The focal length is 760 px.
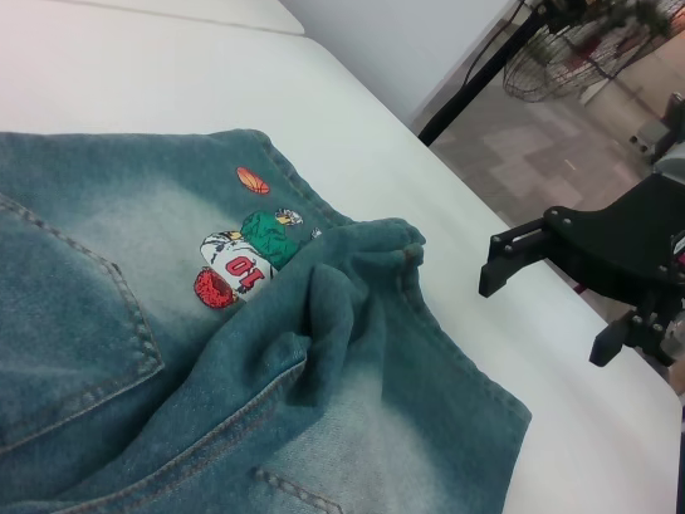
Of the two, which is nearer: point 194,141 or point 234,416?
point 234,416

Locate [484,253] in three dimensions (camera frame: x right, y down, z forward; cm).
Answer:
(13.7, -0.4, 74.8)

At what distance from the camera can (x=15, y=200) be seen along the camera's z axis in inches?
14.16

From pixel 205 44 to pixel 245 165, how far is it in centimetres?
18.8

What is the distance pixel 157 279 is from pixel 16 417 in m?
0.135

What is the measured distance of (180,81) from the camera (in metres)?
0.591

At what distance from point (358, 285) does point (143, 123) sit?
18.2 cm

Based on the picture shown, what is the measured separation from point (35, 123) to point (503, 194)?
2.757 meters

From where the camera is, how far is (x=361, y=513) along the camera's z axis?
1.160ft

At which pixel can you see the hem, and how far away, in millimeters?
(464,363), 520 millimeters

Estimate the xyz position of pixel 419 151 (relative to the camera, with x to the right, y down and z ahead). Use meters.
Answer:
(0.085, -0.117, 0.855)

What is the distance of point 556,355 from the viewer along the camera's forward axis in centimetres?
67.1

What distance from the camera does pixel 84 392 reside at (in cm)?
29.6

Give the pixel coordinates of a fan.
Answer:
[548,65]

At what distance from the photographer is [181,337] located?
368mm

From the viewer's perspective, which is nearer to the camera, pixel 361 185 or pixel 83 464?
pixel 83 464

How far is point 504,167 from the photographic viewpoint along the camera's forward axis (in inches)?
131.20

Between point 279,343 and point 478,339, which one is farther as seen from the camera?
point 478,339

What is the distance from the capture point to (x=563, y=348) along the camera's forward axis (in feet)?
2.272
